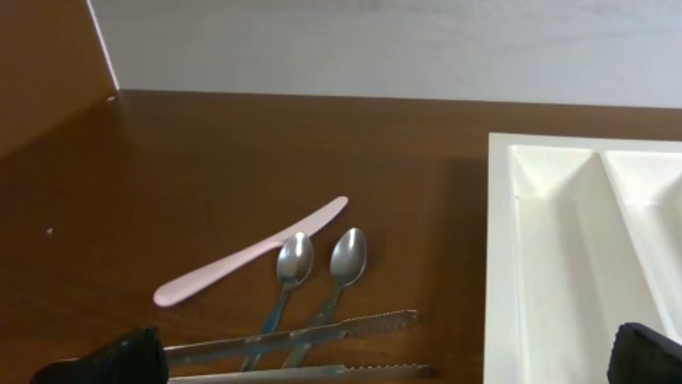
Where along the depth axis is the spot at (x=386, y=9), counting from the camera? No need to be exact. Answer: 22 inches.
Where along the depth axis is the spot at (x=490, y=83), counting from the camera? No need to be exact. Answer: 23 inches.
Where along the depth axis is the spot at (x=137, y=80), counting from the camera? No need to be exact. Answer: 28 inches.
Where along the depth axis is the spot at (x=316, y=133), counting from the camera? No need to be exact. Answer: 22 inches.
